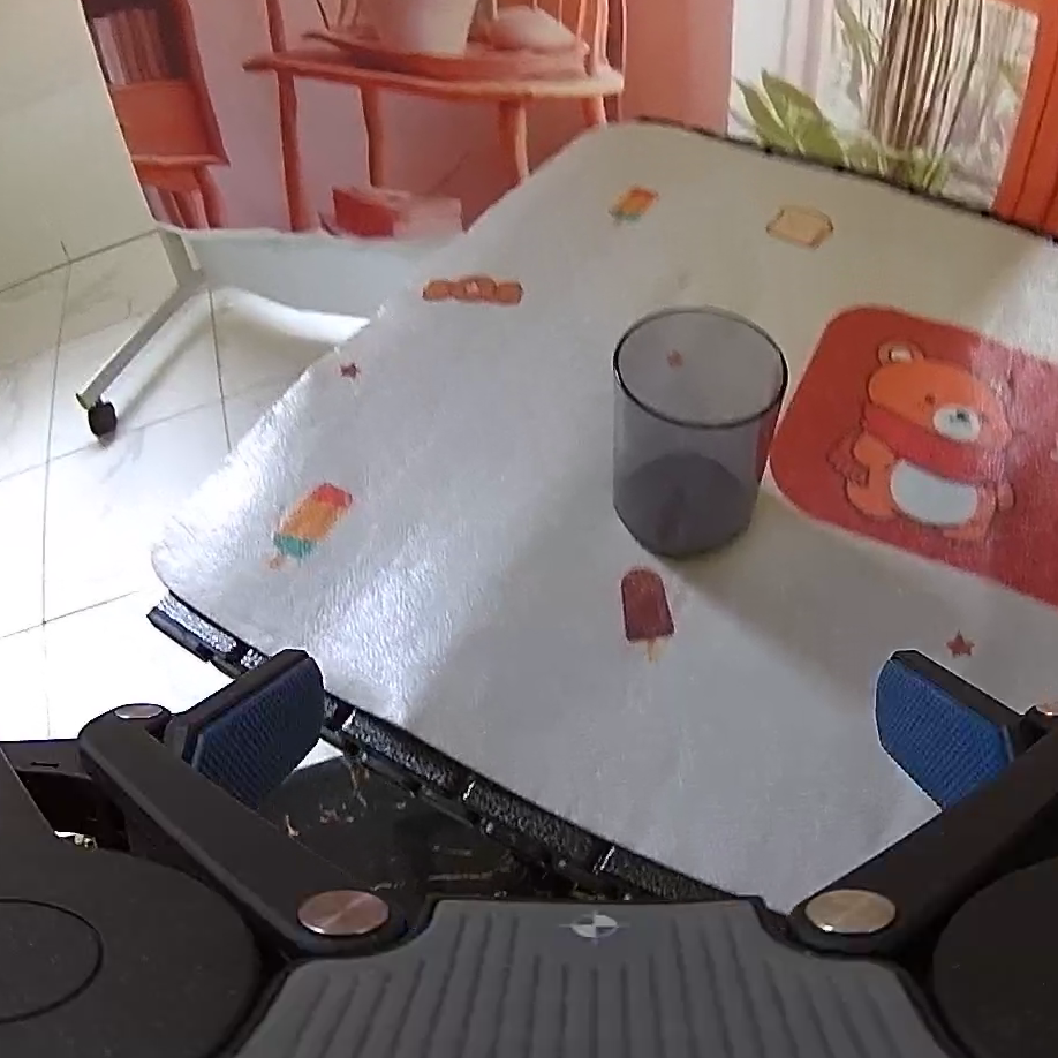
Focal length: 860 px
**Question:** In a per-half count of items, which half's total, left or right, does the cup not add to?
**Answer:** Left.

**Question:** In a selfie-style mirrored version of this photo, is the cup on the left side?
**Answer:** Yes.

